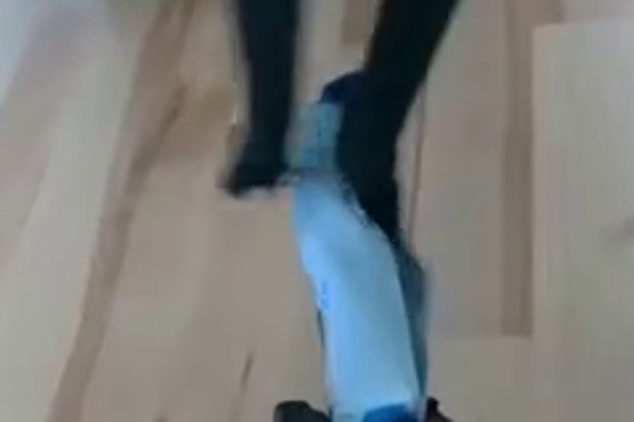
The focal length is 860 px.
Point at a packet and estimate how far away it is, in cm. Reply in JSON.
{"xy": [362, 349], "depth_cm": 9.9}
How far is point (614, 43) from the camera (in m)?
0.35
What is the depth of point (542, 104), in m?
0.34
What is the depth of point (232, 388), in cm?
30.9
